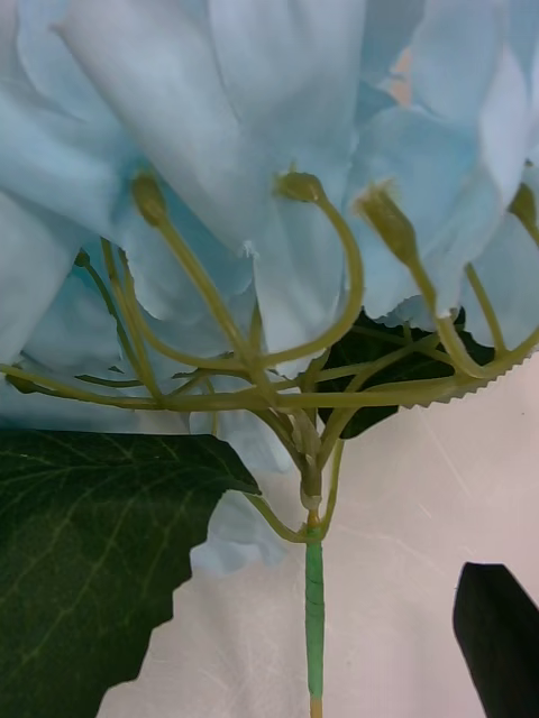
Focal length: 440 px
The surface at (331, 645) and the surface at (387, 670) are 2.1 cm apart.
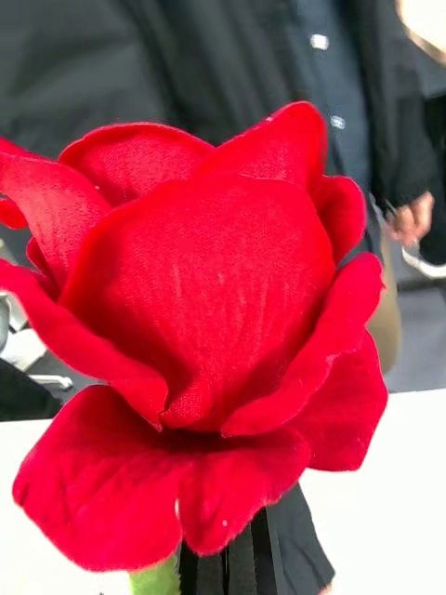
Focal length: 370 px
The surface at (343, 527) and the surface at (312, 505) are 3.9 cm apart.
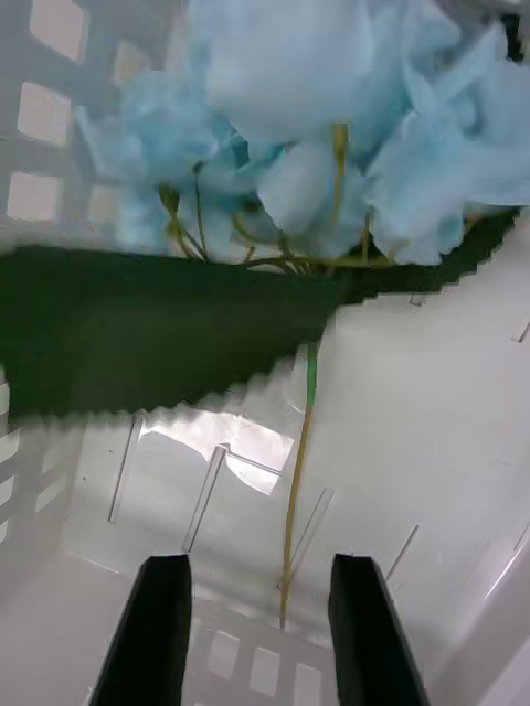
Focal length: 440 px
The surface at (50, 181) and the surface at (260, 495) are 17.6 cm apart.
